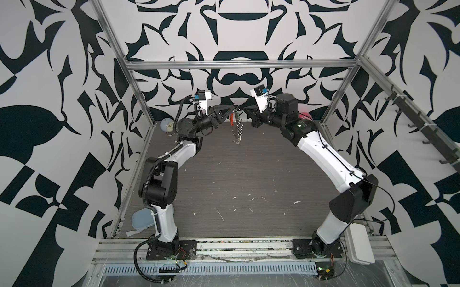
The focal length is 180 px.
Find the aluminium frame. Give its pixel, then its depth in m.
(129, 65), 0.956 m
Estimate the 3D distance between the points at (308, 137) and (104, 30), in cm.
97.4
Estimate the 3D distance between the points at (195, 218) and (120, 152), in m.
0.512
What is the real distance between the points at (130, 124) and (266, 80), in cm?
82.4
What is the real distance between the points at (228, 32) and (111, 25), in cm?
53.6
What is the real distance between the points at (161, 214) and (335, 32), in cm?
106.3
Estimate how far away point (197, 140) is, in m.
0.728
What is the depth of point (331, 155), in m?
0.504
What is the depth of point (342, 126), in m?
1.098
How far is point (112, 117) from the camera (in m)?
0.881
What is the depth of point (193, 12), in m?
0.791
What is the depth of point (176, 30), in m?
0.843
